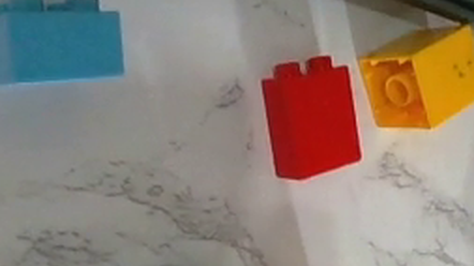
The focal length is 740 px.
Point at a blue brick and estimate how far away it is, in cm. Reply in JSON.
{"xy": [51, 38], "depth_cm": 19.6}
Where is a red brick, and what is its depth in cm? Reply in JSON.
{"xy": [311, 118], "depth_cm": 27.4}
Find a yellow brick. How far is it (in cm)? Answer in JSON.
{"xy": [424, 77], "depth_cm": 28.9}
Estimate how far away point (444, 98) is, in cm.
29.6
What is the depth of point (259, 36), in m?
0.277
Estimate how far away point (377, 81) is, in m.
0.311
